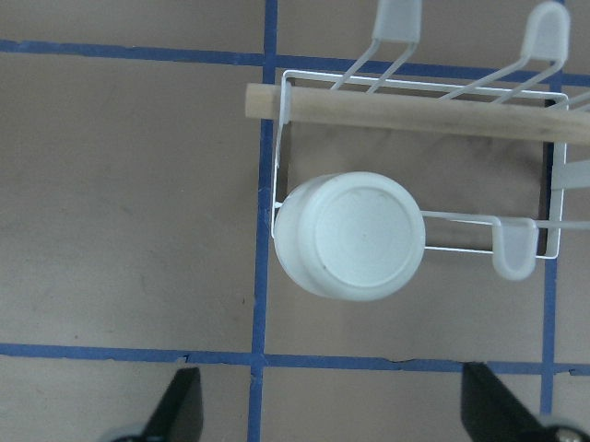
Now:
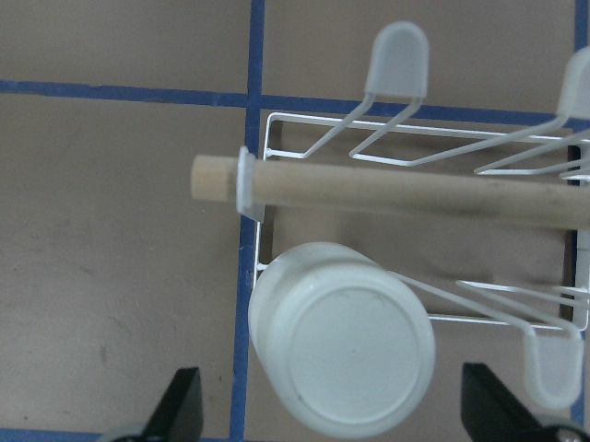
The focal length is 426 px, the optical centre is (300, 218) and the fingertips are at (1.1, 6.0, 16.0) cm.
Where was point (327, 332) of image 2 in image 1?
[344, 220]
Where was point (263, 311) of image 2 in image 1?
[292, 216]
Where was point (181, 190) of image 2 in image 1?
[207, 139]
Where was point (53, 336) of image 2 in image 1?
[98, 267]
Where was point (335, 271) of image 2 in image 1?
[350, 175]
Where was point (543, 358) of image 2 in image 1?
[507, 243]
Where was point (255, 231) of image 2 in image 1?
[272, 175]
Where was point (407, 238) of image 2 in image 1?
[403, 178]
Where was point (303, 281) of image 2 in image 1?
[326, 183]
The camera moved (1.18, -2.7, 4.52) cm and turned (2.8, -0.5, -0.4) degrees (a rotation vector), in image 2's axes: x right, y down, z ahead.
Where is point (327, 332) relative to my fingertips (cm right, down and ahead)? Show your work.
In image 1: (344, 220)
Lens distortion: small
Without the rotation = (344, 220) rotated by (-2.8, 0.5, 0.4) degrees = (348, 241)
Parallax in y = 241 - 332 = -91 px
Pixels from centre = 241 - 218 = 23 px
Depth = (focal length * move down - pixels from centre * move ahead) / parallax = (426 * (-2.7) - 23 * 4.52) / (-91) = (-1150.2 - 103.96) / (-91) = -1254.16 / (-91) = 13.8 cm
Right of the camera = (x - centre x) * depth / focal length = (327 - 300) * 13.8 / 426 = 0.9 cm
Down from the camera = (y - centre y) * depth / focal length = (332 - 218) * 13.8 / 426 = 3.7 cm
From the fingertips = (right, down, depth) - fingertips = (0.9, 3.7, 13.8) - (1.1, 6.0, 16.0) = (-0.2, -2.3, -2.2) cm
Would the fingertips close on that exact spot? no
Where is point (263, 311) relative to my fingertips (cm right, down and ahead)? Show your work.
In image 1: (292, 216)
Lens distortion: small
Without the rotation = (292, 216) rotated by (-2.8, 0.5, 0.4) degrees = (296, 237)
Parallax in y = 237 - 311 = -74 px
Pixels from centre = 237 - 218 = 19 px
Depth = (focal length * move down - pixels from centre * move ahead) / parallax = (426 * (-2.7) - 19 * 4.52) / (-74) = (-1150.2 - 85.88) / (-74) = -1236.08 / (-74) = 16.7 cm
Right of the camera = (x - centre x) * depth / focal length = (263 - 300) * 16.7 / 426 = -1.5 cm
Down from the camera = (y - centre y) * depth / focal length = (311 - 218) * 16.7 / 426 = 3.6 cm
From the fingertips = (right, down, depth) - fingertips = (-1.5, 3.6, 16.7) - (1.1, 6.0, 16.0) = (-2.6, -2.4, 0.7) cm
Would the fingertips close on that exact spot? no
